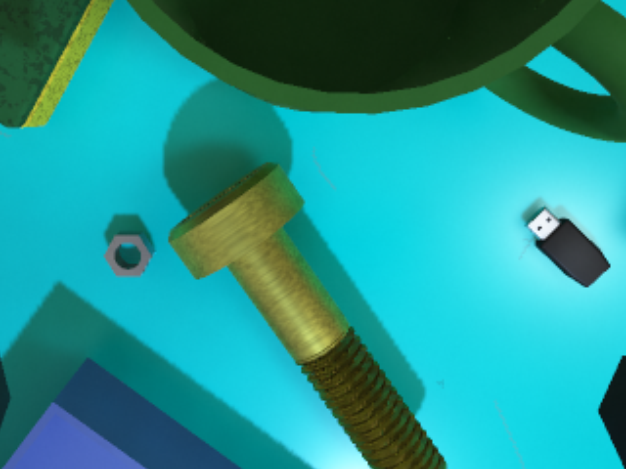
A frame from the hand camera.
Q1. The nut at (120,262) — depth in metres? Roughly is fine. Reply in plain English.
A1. Judging by eye, the nut at (120,262) is 0.19 metres from the camera.

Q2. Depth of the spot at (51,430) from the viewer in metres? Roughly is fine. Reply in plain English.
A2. The depth of the spot at (51,430) is 0.21 metres.

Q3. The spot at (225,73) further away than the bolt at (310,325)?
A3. no

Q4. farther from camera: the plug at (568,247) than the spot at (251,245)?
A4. yes

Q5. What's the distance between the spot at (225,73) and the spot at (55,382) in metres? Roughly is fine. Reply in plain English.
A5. The distance separating the spot at (225,73) and the spot at (55,382) is roughly 0.15 metres.

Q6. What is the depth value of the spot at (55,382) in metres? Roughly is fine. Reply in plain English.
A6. The spot at (55,382) has a depth from the camera of 0.21 metres.

